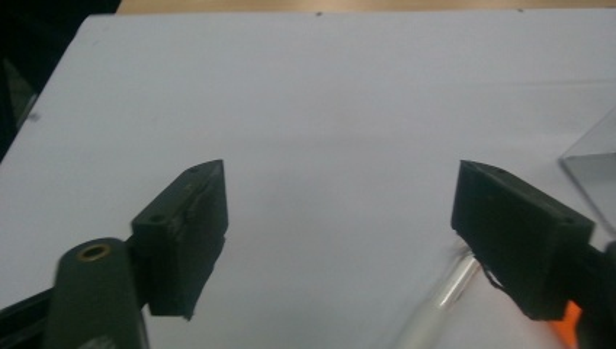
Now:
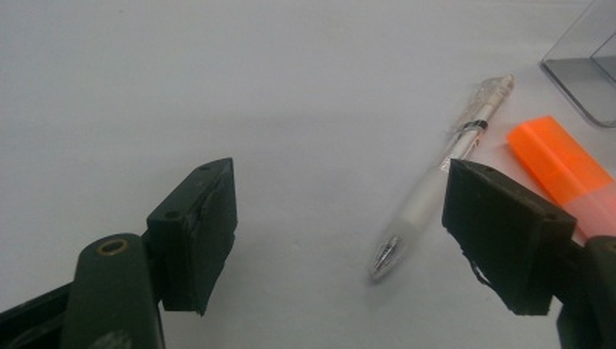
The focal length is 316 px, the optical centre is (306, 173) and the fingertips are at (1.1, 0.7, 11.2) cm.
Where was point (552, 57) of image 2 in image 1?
[574, 153]
